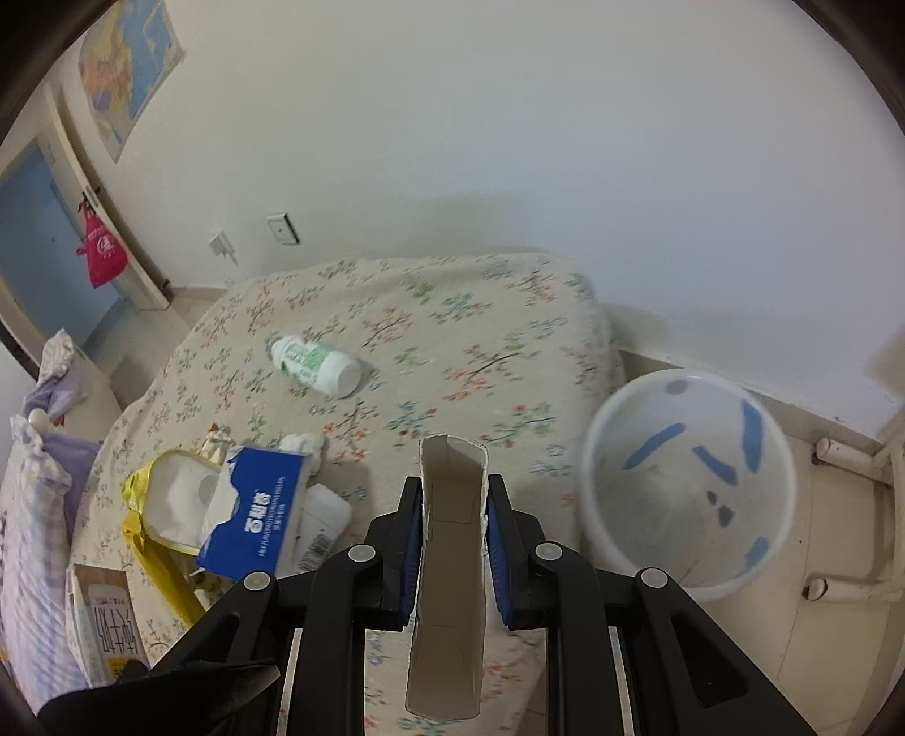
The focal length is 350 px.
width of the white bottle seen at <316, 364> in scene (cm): 4
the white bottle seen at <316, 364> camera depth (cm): 29
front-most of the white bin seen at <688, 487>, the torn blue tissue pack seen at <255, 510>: torn blue tissue pack
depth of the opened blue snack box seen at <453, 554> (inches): 4
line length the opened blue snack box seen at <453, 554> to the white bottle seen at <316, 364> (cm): 23
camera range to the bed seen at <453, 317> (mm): 318
